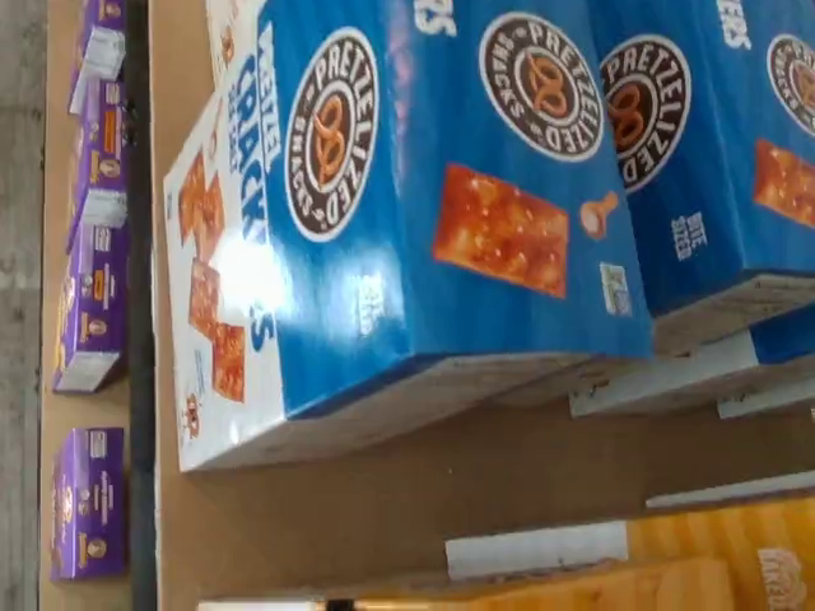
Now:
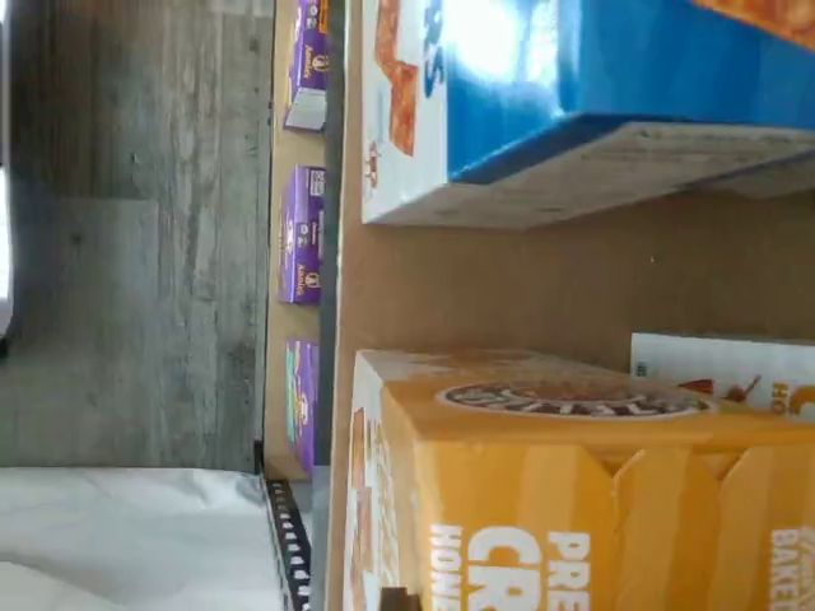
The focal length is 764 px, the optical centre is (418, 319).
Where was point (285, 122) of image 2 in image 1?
[56, 387]
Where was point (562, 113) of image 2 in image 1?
[398, 355]
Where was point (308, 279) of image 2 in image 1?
[91, 548]
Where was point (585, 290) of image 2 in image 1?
[399, 508]
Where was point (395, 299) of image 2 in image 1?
[221, 544]
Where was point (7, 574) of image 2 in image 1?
out of view
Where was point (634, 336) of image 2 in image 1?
[448, 544]
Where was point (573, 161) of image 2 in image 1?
[399, 390]
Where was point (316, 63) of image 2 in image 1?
[93, 327]
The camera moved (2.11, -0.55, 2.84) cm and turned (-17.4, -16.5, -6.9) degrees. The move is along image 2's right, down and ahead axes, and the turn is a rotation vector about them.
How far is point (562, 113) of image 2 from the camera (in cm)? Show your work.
In image 1: (398, 355)
Lens distortion: small
Corrected for the turn = (398, 355) rotated by (17.4, 16.5, 6.9) degrees = (637, 126)
Shift in x = 637 − 562 = 75 px
Pixels from centre = 637 − 418 = 219 px
Depth = (focal length × move right − pixels from centre × move ahead) / shift = (764 × 2.11 − 219 × 2.84) / 75 = (1612.04 − 621.96) / 75 = 990.08 / 75 = 13.2 cm
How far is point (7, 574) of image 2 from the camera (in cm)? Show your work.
In image 1: out of view, so can't triangulate
Depth ≈ 87.8 cm
